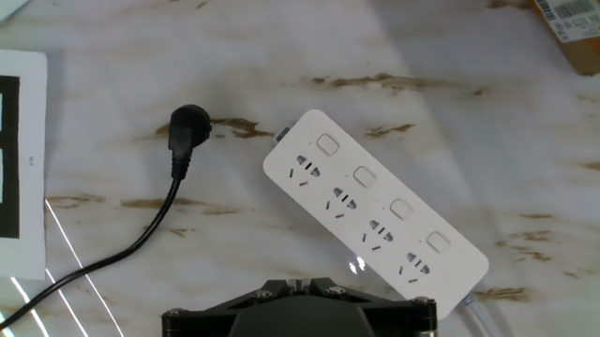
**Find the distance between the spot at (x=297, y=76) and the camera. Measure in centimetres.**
38.6 centimetres

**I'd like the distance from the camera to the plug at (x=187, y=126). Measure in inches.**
13.6 inches

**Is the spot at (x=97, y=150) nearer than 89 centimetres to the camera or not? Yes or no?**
Yes

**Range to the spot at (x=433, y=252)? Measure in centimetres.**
36.3 centimetres

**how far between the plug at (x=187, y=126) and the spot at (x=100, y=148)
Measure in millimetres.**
106 millimetres

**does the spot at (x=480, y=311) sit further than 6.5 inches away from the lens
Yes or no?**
Yes

